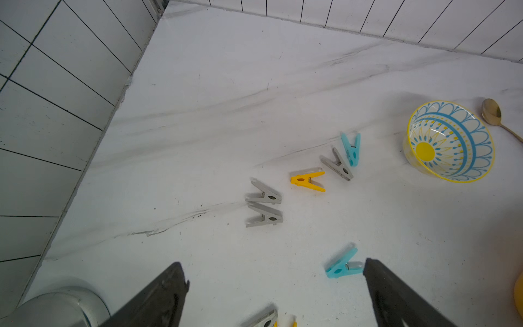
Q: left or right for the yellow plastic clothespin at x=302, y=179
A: To line up with the yellow plastic clothespin at x=302, y=179, the gripper must shift right.
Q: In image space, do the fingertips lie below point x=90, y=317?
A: No.
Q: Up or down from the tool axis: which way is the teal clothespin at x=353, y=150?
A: In the end effector's frame, the vertical direction toward the teal clothespin at x=353, y=150 is down.
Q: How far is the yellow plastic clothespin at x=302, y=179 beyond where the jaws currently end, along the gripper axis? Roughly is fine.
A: Moving straight along its axis, the tool tip reaches the level of the yellow plastic clothespin at x=302, y=179 after 190 millimeters.
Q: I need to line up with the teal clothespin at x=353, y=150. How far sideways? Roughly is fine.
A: The left/right gap between the gripper fingers and the teal clothespin at x=353, y=150 measures 139 millimeters right.
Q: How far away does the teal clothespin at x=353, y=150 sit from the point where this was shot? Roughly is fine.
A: The camera's distance to the teal clothespin at x=353, y=150 comes out to 306 millimeters.
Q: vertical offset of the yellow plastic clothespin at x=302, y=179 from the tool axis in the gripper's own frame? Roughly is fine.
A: For the arm to point straight at the yellow plastic clothespin at x=302, y=179, its up/down shift in the gripper frame is 66 millimeters down.
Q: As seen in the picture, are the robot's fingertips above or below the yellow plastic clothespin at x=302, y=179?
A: In the picture, the robot's fingertips are below the yellow plastic clothespin at x=302, y=179.
